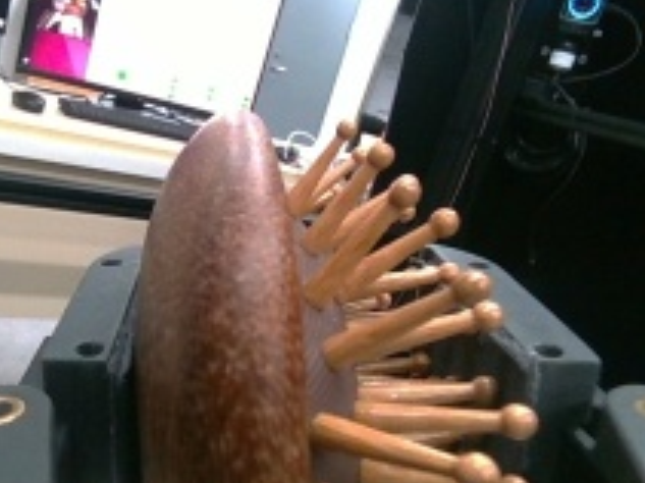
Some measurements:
Please tell me whether pixel (x=197, y=395) or pixel (x=615, y=365) is farther from the camera.
=> Pixel (x=615, y=365)
How do pixel (x=567, y=139) and pixel (x=209, y=481) compare, which is closer to the camera?
=> Pixel (x=209, y=481)
What distance separates pixel (x=13, y=304) from the camera in m?
=> Approximately 1.31 metres
Give me the depth of pixel (x=32, y=276). In m, please.
=> Approximately 1.31 metres
distance from pixel (x=615, y=365) to pixel (x=197, y=395) in m?
=> Approximately 1.39 metres
Quick sanity check: pixel (x=640, y=7) more than 2 metres out from the camera? Reply YES or NO.
=> NO
